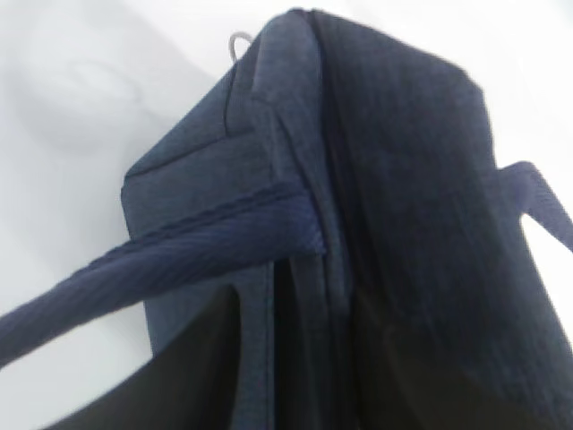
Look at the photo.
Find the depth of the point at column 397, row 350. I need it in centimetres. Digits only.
8.4

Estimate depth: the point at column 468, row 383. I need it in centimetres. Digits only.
7.4

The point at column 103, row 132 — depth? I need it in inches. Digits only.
10.3

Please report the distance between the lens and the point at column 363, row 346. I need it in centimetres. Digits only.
9.7

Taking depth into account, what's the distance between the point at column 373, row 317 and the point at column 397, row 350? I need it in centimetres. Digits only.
1.3

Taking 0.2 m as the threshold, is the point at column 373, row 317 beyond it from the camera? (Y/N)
N

